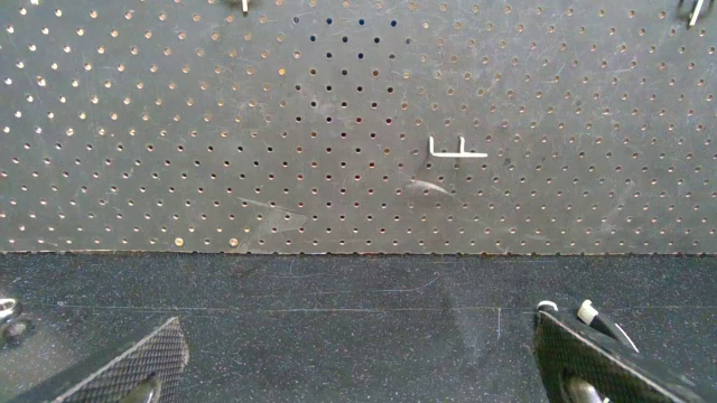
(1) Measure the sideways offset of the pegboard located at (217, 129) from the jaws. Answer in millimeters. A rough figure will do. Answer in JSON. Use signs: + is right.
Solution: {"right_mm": -130}
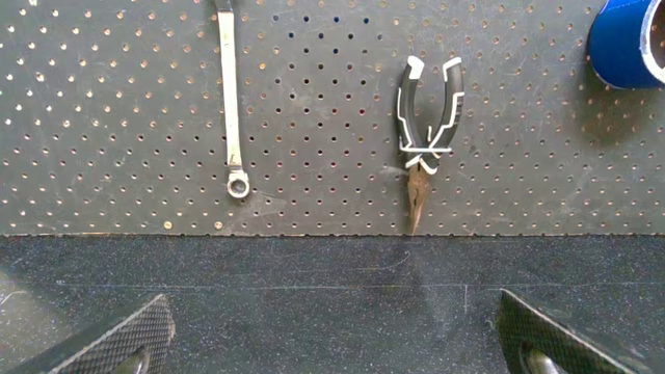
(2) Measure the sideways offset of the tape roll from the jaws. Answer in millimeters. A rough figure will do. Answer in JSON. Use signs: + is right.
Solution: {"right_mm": 224}
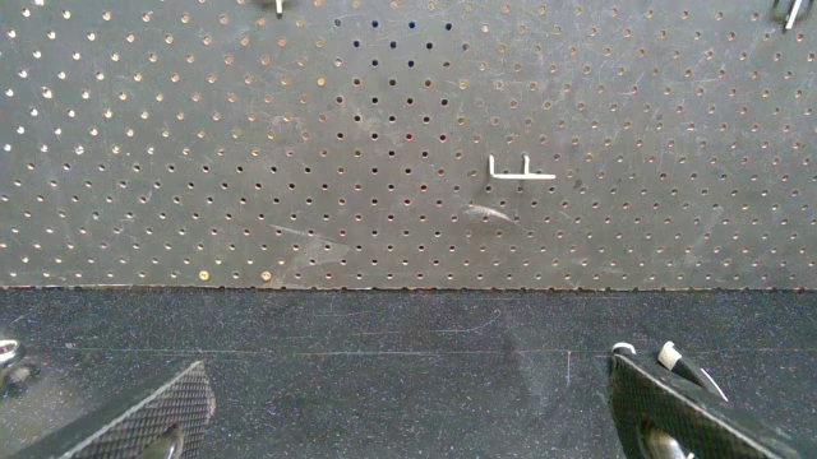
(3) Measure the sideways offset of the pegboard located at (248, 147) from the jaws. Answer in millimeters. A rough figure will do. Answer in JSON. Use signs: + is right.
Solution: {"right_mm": -130}
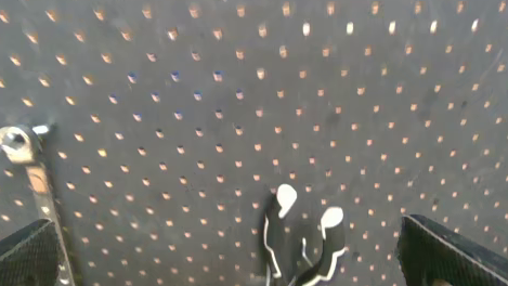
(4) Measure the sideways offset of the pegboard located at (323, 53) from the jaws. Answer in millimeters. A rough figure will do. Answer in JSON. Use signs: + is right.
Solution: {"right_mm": 52}
